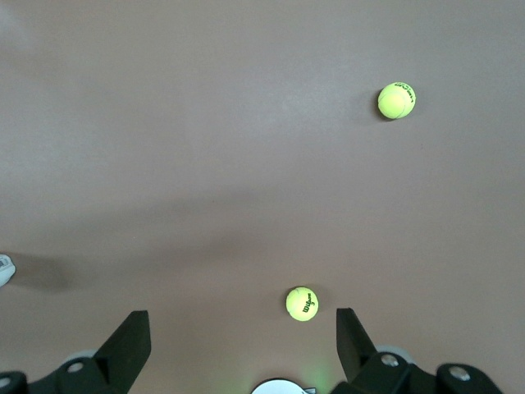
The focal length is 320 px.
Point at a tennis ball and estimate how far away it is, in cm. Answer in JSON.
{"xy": [396, 100], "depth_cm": 58.6}
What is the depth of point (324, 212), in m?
0.680
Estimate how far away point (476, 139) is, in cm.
65.2
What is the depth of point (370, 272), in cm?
70.7
